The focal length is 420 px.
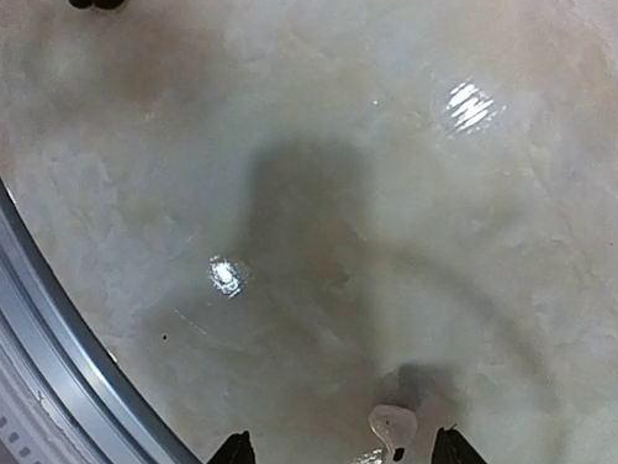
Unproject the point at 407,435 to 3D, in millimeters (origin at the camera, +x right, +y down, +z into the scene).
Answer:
(35, 73, 137)

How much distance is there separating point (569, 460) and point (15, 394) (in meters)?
0.270

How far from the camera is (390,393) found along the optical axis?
0.138 metres

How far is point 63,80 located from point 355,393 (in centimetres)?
16.3

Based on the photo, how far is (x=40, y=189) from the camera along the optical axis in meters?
0.152

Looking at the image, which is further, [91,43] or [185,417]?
[185,417]

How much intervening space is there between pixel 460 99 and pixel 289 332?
0.309 feet

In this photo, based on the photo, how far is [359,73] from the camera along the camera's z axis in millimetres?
121

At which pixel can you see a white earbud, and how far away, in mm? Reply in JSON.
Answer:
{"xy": [392, 421], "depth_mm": 137}

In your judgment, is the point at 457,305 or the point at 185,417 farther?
the point at 185,417

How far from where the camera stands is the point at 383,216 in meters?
0.128

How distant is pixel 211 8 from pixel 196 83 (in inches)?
1.05

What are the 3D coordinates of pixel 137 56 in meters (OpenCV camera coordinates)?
(-0.062, -0.062, 0.134)

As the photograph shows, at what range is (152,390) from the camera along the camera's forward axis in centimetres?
15.8

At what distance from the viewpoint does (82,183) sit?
14.7cm

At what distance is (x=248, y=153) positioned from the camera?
13.2 cm

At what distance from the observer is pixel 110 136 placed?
14.1 cm
